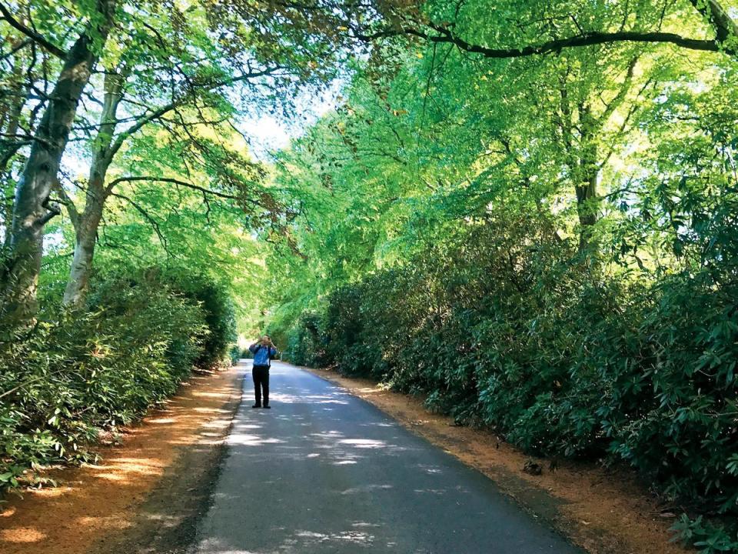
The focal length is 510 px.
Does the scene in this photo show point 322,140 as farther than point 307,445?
Yes

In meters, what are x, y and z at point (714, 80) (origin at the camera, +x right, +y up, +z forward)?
(7.51, 4.27, 11.09)

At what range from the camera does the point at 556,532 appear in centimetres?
471

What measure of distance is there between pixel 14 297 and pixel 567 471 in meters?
6.85

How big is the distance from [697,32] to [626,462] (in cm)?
1100

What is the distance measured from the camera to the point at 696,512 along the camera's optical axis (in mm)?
4883

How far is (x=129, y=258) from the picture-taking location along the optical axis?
15.5 m

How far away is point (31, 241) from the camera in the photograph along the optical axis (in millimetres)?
6680

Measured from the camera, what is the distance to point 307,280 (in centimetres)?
2402

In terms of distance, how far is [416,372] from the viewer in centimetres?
1388

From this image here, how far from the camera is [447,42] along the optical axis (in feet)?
32.5

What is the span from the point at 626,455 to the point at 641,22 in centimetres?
862

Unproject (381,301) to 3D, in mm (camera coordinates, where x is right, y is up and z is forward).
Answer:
(383, -731, 15406)

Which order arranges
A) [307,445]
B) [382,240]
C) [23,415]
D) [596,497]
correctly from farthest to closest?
[382,240] > [307,445] > [596,497] > [23,415]

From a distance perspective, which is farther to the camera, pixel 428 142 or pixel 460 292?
pixel 428 142

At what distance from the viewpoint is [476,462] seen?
736 centimetres

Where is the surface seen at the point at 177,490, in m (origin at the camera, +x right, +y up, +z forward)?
(-2.18, -2.43, 5.81)

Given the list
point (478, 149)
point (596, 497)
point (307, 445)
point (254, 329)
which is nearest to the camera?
point (596, 497)

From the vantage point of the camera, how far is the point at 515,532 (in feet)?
15.1

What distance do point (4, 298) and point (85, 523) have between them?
2.30m

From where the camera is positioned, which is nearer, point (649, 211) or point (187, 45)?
point (649, 211)

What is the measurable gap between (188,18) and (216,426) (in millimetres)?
8229

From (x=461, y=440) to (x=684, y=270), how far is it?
5.45m
